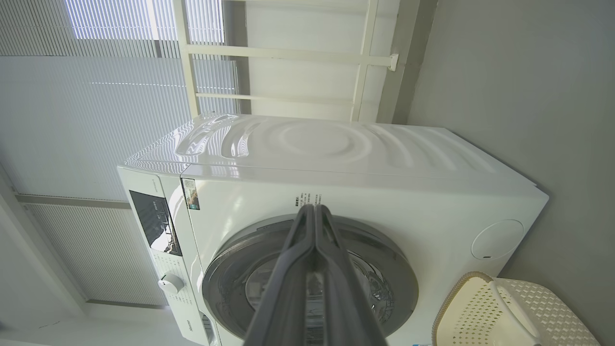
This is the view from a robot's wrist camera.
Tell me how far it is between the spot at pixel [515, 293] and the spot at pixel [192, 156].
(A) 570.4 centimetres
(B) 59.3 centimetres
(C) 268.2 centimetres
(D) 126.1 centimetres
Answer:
(B)
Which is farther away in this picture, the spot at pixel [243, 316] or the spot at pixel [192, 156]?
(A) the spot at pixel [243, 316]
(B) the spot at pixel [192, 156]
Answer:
(A)
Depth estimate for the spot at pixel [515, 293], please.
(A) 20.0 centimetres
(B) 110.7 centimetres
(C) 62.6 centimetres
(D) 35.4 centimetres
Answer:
(D)
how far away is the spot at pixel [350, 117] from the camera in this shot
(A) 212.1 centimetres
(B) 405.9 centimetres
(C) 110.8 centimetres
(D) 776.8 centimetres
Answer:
(C)
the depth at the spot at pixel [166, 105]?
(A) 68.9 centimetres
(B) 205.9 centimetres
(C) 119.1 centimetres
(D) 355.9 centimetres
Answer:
(C)
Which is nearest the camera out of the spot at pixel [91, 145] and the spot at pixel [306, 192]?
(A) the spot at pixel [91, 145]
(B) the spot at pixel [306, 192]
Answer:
(B)
